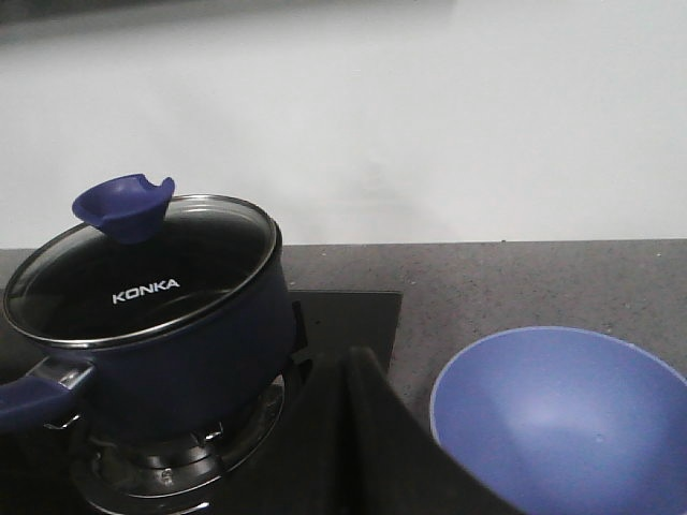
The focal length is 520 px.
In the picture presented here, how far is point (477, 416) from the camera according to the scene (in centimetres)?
36.0

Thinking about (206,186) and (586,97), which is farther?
(206,186)

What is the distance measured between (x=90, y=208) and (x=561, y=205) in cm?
45.9

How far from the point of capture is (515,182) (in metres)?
0.564

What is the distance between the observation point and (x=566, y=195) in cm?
56.2

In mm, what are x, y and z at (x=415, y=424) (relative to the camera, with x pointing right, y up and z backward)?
(11, -28, -83)

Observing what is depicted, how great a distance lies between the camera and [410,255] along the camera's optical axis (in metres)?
0.597

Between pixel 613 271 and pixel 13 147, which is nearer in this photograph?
pixel 613 271

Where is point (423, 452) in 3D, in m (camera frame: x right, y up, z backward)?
(0.011, -0.029, -0.075)

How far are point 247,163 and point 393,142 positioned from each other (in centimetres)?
17.1

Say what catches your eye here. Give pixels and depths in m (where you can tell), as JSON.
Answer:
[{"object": "blue knob", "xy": [123, 207], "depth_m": 0.330}, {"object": "blue bowl", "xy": [558, 424], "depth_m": 0.353}, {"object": "glass lid", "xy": [140, 268]}]

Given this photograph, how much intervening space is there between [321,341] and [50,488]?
0.236 meters

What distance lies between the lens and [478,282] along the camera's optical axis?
537 millimetres

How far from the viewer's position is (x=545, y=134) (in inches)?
20.97

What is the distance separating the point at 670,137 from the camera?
1.693 ft

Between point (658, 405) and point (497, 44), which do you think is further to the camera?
point (497, 44)

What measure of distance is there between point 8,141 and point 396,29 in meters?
0.496

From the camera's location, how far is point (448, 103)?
53.2 cm
